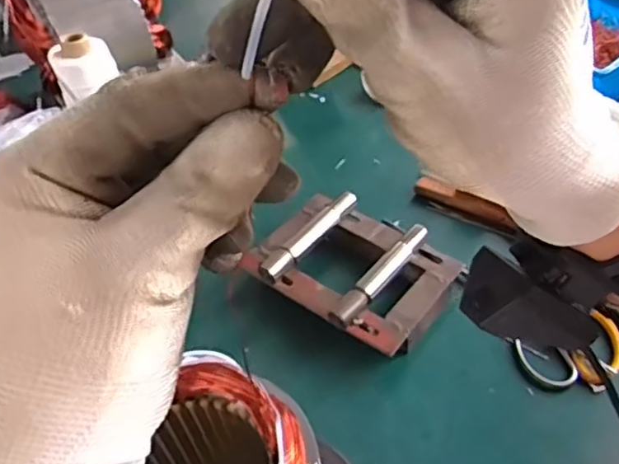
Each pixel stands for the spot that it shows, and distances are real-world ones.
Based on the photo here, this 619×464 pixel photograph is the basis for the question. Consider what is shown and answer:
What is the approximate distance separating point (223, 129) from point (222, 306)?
0.495m

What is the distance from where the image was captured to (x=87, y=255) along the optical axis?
0.180m

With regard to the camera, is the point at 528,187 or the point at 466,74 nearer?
the point at 466,74

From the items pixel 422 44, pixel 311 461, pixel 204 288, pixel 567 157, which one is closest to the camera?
pixel 422 44

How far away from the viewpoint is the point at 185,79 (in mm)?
183

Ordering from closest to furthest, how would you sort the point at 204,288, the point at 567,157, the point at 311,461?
1. the point at 567,157
2. the point at 311,461
3. the point at 204,288

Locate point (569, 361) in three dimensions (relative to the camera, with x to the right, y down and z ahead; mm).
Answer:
(245, 122, 560)

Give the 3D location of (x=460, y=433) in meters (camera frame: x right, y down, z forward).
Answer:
(0.135, 0.177, 0.543)

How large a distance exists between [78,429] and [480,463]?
422 mm

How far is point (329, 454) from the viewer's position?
0.527m

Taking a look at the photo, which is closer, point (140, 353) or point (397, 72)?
point (397, 72)

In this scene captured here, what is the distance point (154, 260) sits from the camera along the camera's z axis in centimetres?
17.9

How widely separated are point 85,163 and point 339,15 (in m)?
0.083

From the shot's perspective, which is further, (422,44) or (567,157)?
(567,157)

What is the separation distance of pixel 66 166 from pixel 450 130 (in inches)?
4.17

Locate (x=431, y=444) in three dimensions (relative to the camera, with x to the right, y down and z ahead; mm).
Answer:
(107, 184, 536)

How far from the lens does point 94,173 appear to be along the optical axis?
190 mm

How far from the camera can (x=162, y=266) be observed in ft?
0.590

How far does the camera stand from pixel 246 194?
0.193 metres

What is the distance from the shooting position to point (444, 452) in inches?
20.96

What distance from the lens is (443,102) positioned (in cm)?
15.6

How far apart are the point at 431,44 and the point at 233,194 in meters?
0.073

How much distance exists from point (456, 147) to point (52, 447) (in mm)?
137
